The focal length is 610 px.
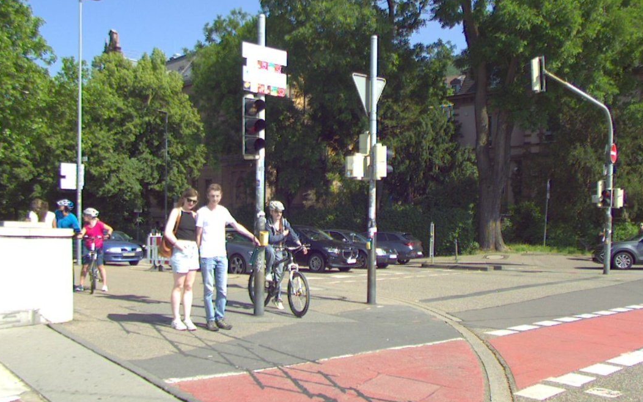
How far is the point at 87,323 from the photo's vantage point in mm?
7175

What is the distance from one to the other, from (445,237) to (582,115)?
9.05 meters

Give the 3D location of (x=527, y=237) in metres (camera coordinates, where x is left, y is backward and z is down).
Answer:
(-10.88, -32.74, 1.87)

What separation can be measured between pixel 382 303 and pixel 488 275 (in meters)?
8.70

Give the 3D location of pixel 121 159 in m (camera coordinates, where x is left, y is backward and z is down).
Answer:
(14.81, -44.37, -2.96)

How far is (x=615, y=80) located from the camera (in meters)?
29.3

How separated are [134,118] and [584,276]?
3506 centimetres

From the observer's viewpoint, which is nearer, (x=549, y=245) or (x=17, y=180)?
(x=549, y=245)

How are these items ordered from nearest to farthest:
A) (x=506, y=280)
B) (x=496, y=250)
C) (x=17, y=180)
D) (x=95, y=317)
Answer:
(x=95, y=317) → (x=506, y=280) → (x=496, y=250) → (x=17, y=180)

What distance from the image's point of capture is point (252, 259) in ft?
26.0

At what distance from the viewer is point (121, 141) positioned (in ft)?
145

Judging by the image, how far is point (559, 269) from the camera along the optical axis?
22270 mm

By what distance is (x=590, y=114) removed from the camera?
31.3 m

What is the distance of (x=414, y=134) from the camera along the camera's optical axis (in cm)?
4453

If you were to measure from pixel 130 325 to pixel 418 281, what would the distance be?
1063 cm

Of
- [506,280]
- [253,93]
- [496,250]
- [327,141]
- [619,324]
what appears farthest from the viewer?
[327,141]

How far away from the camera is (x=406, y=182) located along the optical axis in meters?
43.2

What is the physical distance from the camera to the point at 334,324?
27.8ft

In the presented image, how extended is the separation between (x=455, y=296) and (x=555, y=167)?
19448 millimetres

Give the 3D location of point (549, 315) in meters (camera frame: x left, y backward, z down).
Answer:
(-3.81, -10.31, 1.85)

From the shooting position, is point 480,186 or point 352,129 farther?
point 352,129

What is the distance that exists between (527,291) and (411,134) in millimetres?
30221

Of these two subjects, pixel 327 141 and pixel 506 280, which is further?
pixel 327 141
